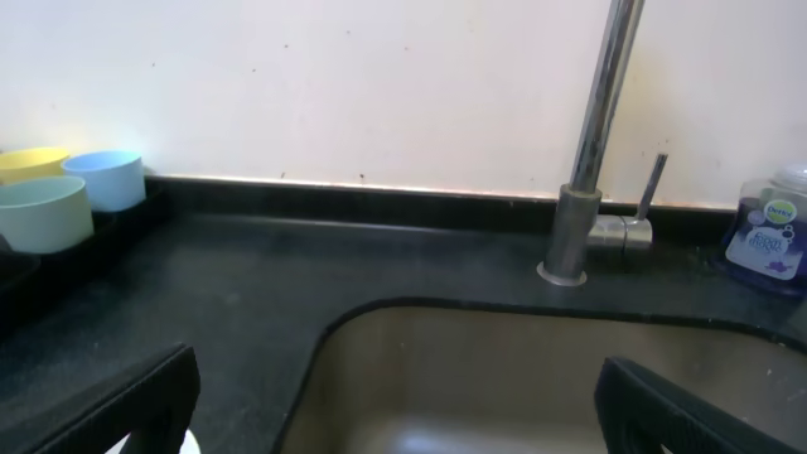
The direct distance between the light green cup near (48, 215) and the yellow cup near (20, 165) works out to 161 mm.
